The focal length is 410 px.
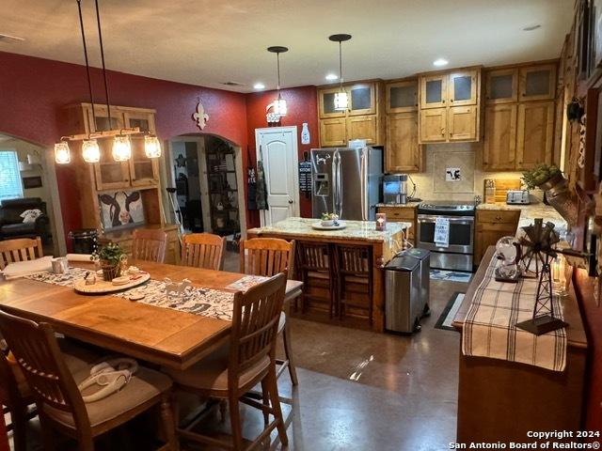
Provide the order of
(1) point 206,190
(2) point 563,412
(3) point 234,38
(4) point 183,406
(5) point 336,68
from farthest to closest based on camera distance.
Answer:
(1) point 206,190 > (5) point 336,68 > (3) point 234,38 > (4) point 183,406 > (2) point 563,412

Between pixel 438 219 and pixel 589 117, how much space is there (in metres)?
3.70

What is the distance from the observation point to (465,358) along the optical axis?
5.81 ft

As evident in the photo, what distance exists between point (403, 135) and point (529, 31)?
7.69ft

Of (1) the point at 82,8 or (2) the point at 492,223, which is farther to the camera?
(2) the point at 492,223

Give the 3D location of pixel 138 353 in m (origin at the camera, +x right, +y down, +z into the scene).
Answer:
(-0.73, 0.58, 1.85)

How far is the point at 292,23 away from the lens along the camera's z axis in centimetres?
322

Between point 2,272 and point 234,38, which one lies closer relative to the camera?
point 2,272

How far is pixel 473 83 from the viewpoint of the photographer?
17.1ft

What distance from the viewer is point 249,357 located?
209 centimetres

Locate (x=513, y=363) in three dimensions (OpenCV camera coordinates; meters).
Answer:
(0.88, 0.57, 1.70)

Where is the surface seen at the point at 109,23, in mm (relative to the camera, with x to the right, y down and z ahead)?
(-1425, -1502, 3057)

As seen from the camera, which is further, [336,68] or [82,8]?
[336,68]

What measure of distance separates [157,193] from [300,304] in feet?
7.54

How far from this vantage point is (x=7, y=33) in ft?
10.4

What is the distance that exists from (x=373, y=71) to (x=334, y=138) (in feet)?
4.01

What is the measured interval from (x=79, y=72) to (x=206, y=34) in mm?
1807

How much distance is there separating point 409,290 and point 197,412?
6.42ft

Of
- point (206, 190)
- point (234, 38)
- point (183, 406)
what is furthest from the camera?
point (206, 190)

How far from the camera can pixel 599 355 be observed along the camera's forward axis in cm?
144

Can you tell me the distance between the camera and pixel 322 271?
158 inches

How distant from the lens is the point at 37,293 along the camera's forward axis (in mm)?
2562

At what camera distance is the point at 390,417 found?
2516 mm
